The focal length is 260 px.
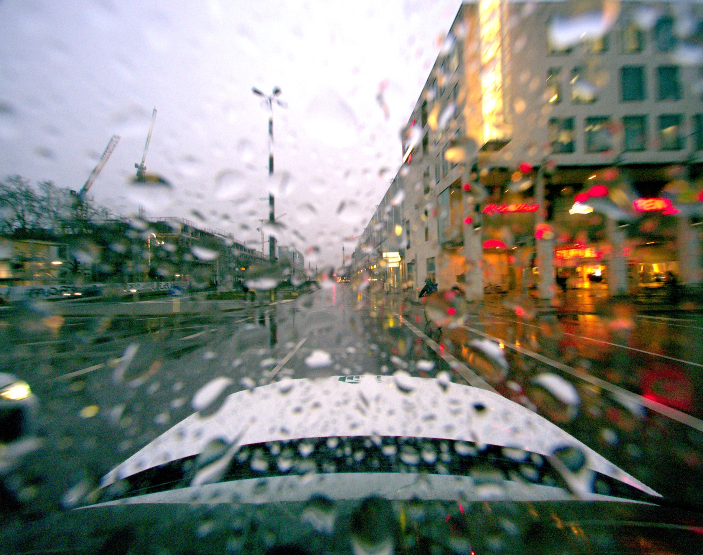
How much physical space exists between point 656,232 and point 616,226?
738 cm

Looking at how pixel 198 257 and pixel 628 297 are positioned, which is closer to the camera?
pixel 198 257

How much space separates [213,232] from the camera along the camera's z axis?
1305cm

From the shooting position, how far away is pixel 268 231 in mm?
18996

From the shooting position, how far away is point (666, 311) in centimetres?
1162

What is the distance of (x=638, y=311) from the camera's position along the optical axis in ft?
38.3

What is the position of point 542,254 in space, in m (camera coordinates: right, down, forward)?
(13.13, -1.48, 18.57)

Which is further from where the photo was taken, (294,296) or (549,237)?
(294,296)

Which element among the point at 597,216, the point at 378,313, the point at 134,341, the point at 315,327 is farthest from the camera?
the point at 378,313

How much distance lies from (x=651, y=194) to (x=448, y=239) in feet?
56.2

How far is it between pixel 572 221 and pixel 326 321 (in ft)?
76.4

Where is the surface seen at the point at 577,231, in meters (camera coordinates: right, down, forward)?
(18.33, -3.62, 21.79)

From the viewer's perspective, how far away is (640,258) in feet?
80.0

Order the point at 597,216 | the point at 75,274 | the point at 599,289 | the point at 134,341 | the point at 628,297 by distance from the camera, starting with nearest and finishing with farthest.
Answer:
the point at 134,341, the point at 628,297, the point at 597,216, the point at 599,289, the point at 75,274

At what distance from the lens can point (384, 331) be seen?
29.9 meters

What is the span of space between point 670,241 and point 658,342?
2694 cm

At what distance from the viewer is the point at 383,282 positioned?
3022 cm

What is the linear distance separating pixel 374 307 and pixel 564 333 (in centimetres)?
2310

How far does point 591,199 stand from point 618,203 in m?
3.84

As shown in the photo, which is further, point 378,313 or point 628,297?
point 378,313

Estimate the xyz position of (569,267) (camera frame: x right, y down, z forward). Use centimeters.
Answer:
(2262, -88, 2793)

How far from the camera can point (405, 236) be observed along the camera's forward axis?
29.7 m

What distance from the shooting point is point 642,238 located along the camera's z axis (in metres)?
22.1
